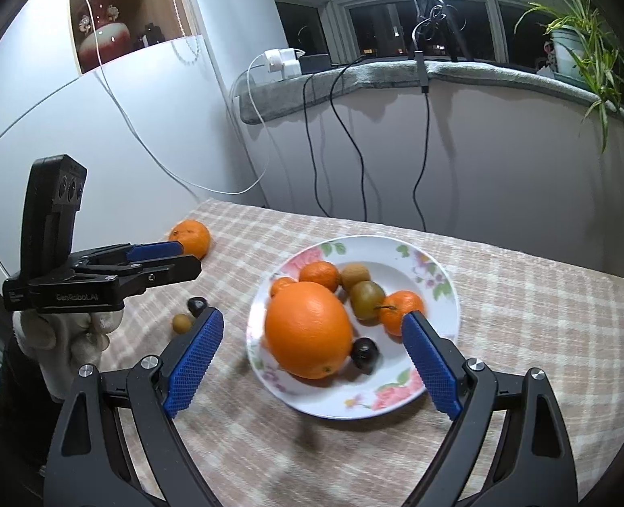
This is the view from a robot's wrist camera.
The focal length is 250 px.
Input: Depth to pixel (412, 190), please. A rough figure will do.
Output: 44 cm
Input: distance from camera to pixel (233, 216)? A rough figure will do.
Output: 43 cm
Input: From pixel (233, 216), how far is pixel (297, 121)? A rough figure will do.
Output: 24 cm
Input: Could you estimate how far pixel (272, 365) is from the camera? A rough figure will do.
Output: 18 cm
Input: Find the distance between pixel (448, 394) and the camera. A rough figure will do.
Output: 6 cm
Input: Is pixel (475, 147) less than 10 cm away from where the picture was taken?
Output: No
